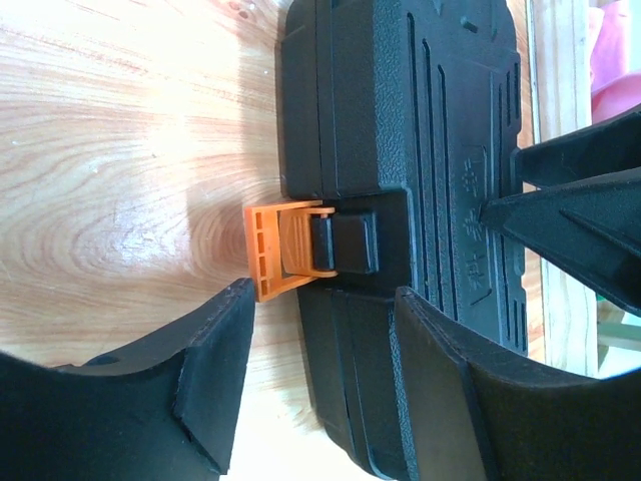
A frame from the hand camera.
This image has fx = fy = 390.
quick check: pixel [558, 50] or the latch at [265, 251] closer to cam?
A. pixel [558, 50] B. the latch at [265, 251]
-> B
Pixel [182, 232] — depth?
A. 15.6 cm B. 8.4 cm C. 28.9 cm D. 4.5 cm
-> A
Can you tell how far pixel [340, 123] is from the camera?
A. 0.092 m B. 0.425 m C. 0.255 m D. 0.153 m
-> D
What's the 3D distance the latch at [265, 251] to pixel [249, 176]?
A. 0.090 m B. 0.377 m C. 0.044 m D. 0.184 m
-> C
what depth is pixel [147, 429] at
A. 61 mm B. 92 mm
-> A
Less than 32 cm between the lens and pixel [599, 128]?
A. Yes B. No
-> A
